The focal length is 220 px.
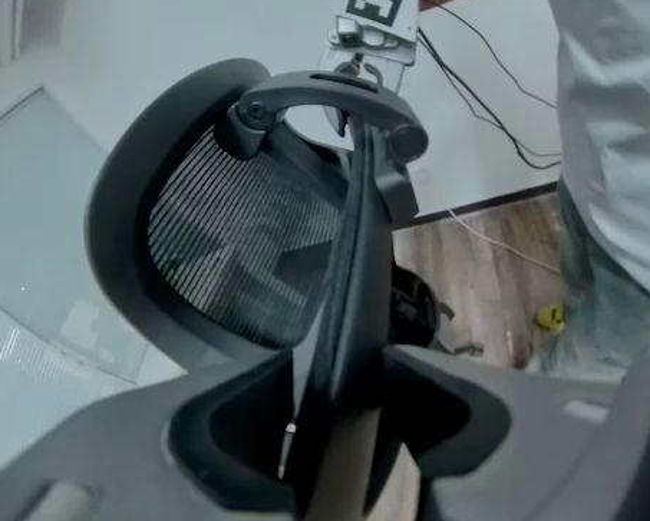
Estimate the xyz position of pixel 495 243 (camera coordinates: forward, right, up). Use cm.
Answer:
(90.4, 84.2, 7.4)

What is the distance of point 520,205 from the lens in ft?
2.921

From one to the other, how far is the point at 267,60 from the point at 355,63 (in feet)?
2.587

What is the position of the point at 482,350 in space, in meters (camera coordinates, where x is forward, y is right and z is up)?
(0.738, 0.638, -0.377)

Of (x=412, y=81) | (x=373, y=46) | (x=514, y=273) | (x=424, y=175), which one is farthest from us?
(x=424, y=175)

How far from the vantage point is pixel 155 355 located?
2.829 ft

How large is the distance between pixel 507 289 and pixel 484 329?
0.208 meters

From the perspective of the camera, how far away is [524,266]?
2.530 ft

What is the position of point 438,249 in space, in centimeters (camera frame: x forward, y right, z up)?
(108.8, 61.1, 5.7)

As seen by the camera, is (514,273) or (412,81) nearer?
(412,81)

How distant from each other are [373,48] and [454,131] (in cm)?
82.6

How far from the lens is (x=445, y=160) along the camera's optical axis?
873 millimetres

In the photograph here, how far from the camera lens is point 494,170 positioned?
83.4 cm

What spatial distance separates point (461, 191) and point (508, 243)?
35.5cm

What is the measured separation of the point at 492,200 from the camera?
95.4 cm

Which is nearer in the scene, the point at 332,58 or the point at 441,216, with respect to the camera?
the point at 332,58

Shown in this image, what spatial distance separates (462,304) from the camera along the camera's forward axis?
0.882 m

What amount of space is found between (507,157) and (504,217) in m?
0.315

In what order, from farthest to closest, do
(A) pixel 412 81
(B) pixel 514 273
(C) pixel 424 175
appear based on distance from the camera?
1. (C) pixel 424 175
2. (B) pixel 514 273
3. (A) pixel 412 81

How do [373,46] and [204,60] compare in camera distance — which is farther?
[204,60]

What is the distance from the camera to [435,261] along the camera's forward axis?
1066 mm

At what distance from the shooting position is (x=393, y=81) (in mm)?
202

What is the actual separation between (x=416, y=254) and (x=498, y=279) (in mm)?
443
